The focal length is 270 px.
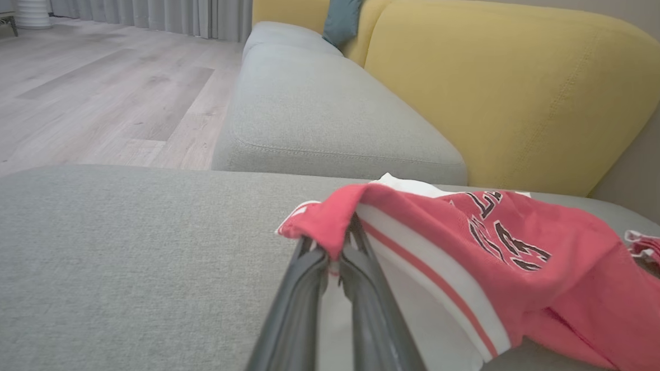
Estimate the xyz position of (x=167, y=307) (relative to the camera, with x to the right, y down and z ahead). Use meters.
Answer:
(-0.111, 0.083, 0.182)

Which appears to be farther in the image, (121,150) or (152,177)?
(121,150)

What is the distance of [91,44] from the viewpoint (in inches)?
80.24

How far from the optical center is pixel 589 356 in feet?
0.63

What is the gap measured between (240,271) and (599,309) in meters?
0.28

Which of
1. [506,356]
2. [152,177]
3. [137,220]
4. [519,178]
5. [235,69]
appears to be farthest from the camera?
[235,69]

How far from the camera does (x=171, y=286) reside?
0.20 m

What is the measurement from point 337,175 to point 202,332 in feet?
1.30

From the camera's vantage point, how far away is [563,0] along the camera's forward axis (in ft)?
2.60

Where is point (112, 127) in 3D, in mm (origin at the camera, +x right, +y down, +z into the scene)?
(-880, -236, 1091)

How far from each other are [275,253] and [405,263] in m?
0.15

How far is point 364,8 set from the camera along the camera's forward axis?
152.1cm

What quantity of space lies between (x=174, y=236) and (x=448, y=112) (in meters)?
0.76

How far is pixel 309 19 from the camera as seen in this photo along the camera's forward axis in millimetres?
2383

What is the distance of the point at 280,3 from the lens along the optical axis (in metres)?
2.33

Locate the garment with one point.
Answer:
(477,241)

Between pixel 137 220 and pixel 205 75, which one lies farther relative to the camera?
pixel 205 75

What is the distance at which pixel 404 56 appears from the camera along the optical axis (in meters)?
1.05
